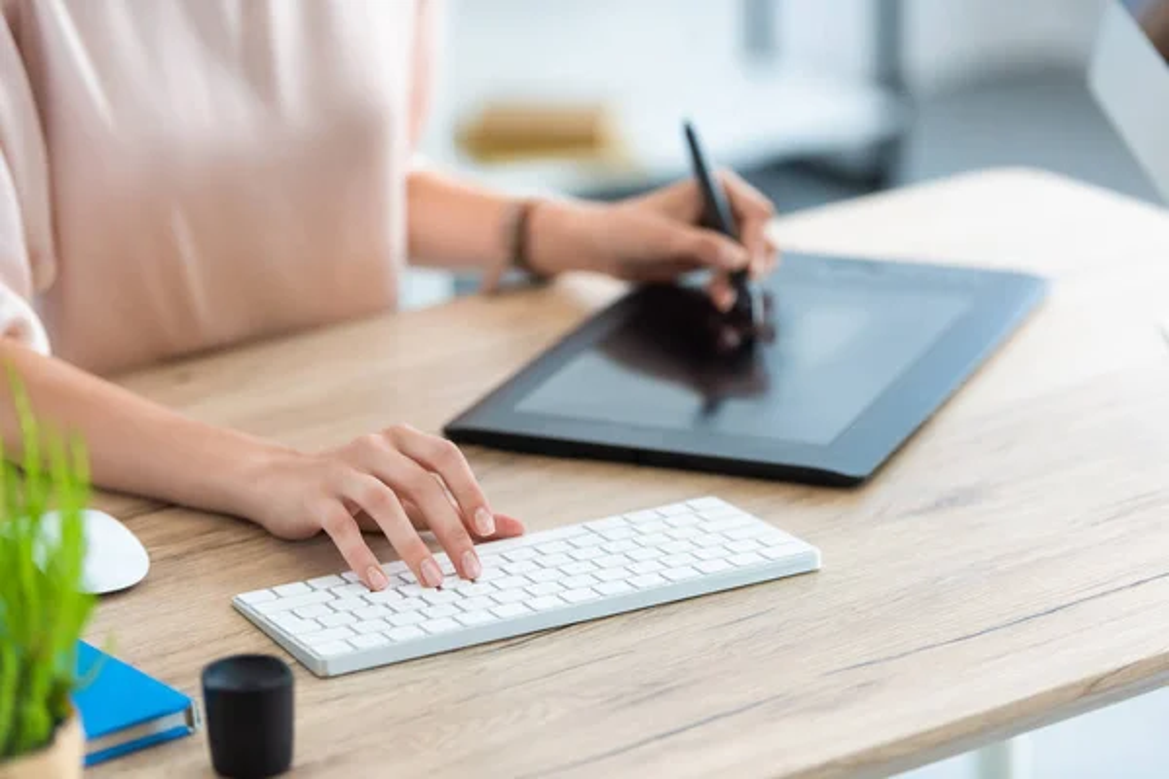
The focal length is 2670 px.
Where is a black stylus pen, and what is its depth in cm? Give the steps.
Position in the image: (721, 224)
Opposite edges: (688, 121), (751, 333)
Size in pixels = sqrt((751 - 688)**2 + (333 - 121)**2) = 221 px
Real size ~ 14.6 cm
Distance = focal length * real size / size in pixels = 2670 * 14.6 / 221 = 176.4 cm
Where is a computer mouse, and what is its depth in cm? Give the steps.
Position in the image: (106, 552)
Opposite edges: (45, 513), (141, 579)
Size in pixels = sqrt((141 - 45)**2 + (579 - 513)**2) = 116 px
Real size ~ 5.9 cm
Distance = focal length * real size / size in pixels = 2670 * 5.9 / 116 = 135.8 cm
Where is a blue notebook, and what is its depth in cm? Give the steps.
Position in the image: (127, 707)
Opposite edges: (78, 676), (186, 735)
Size in pixels = sqrt((186 - 78)**2 + (735 - 676)**2) = 123 px
Real size ~ 5.4 cm
Distance = focal length * real size / size in pixels = 2670 * 5.4 / 123 = 117.2 cm
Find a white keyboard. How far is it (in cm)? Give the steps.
Position in the image: (527, 587)
Opposite edges: (269, 633), (819, 552)
Size in pixels = sqrt((819 - 269)**2 + (633 - 552)**2) = 556 px
Real size ~ 27.3 cm
Distance = focal length * real size / size in pixels = 2670 * 27.3 / 556 = 131.1 cm
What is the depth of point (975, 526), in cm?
139.0
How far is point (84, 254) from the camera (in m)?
1.72
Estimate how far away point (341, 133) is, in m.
1.83
